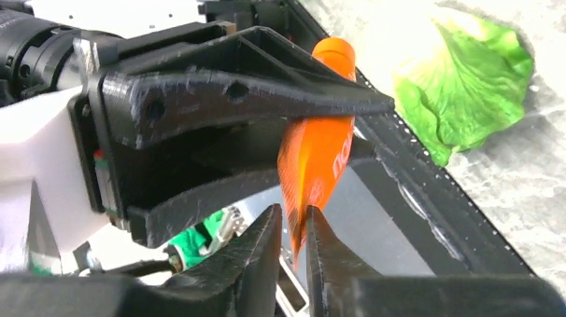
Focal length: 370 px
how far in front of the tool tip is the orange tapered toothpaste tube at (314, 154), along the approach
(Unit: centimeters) 2 cm
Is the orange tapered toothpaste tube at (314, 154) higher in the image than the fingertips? yes
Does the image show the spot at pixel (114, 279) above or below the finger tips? below
